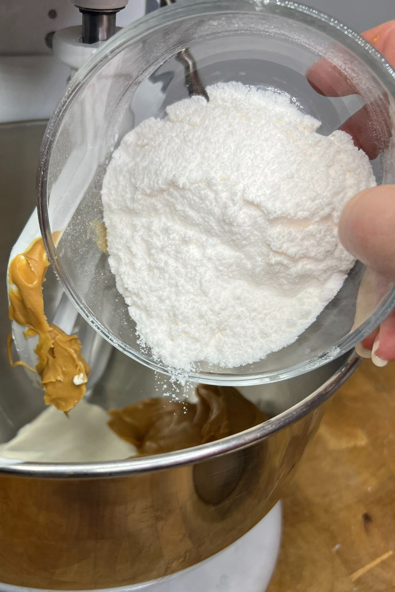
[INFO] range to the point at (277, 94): 0.268 m.
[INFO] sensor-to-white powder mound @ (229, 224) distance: 0.251 m.
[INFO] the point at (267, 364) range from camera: 0.270 m.
